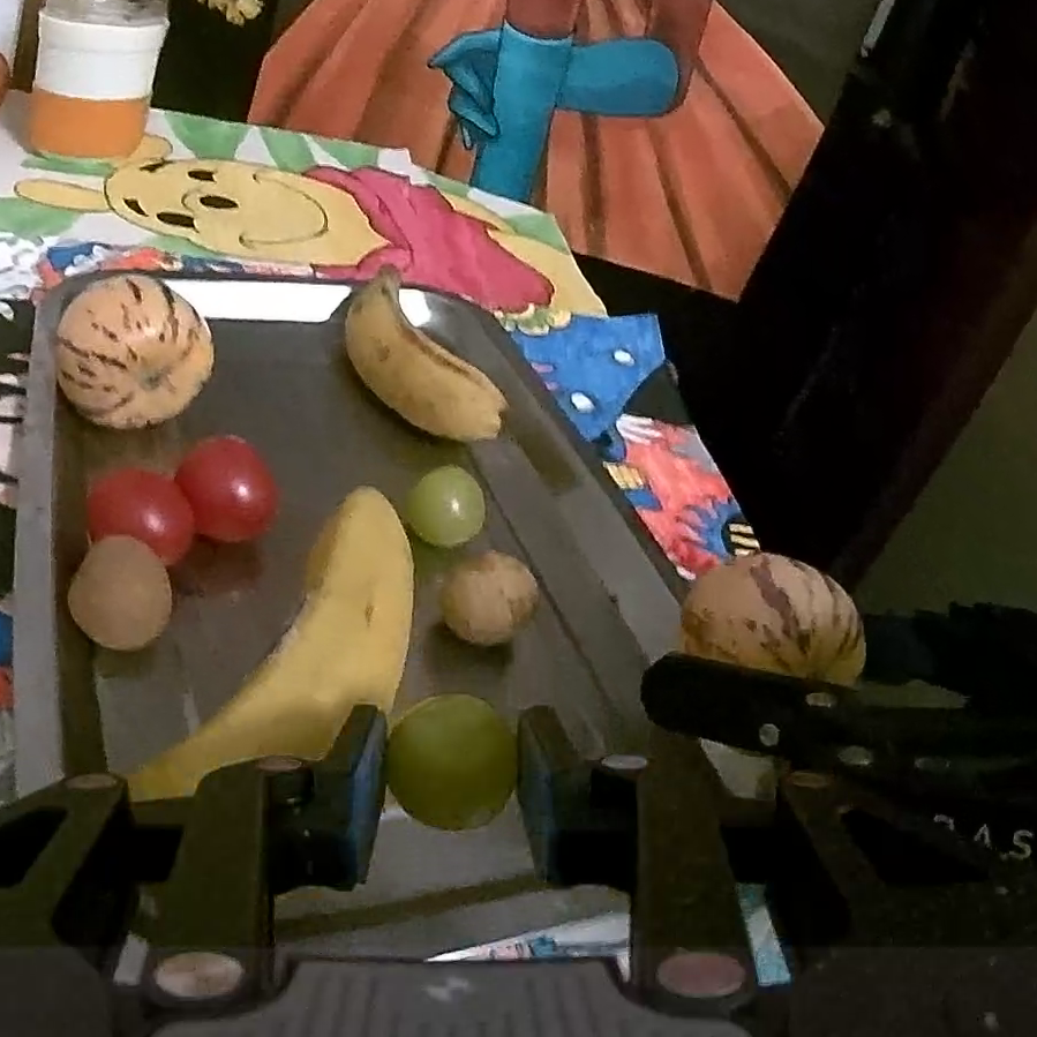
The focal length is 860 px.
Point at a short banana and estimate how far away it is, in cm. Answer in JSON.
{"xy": [425, 376], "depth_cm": 32.0}
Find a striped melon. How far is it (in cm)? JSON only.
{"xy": [129, 361], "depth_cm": 25.6}
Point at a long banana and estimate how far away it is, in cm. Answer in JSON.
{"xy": [327, 644], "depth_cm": 19.5}
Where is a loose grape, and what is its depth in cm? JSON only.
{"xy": [445, 505], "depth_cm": 27.5}
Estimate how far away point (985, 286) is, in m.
0.739
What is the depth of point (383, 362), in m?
0.332
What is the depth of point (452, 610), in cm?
24.7
